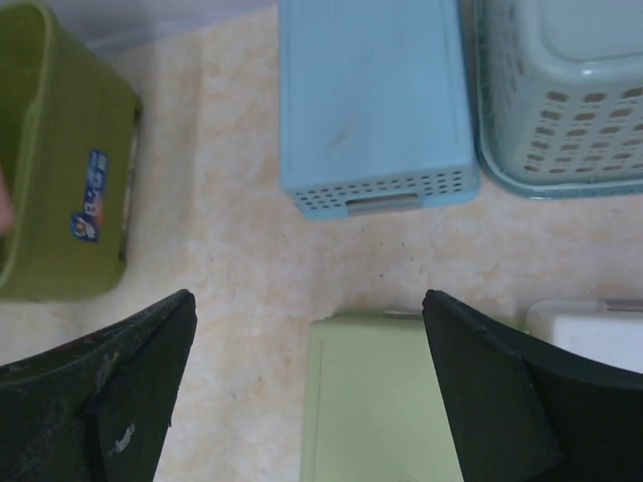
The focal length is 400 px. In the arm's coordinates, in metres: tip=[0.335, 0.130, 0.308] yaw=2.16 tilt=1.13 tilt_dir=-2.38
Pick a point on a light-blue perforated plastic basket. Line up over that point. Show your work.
Light-blue perforated plastic basket: pixel (376, 138)
Going straight down, the gripper lands at: (397, 320)
Gap right in the picture ≈ -0.011 m
Gap up in the picture ≈ 0.172 m
Picture right, in the arm's axes = (cos(yaw), sin(yaw)) = (cos(2.16), sin(2.16)) = (-0.556, 0.831)
Picture up, in the arm's axes = (-sin(yaw), cos(yaw)) = (-0.831, -0.556)
Move = gap right · picture right + gap up · picture up = -0.011 · (-0.556, 0.831) + 0.172 · (-0.831, -0.556) = (-0.137, -0.105) m
Goal = tip + move = (0.335, 0.130) + (-0.137, -0.105) = (0.198, 0.025) m
Distance to move = √((-0.137)² + (-0.105)²) = 0.173 m
Lined up before moving (within 0.02 m)? 0.173 ≥ 0.02, so no
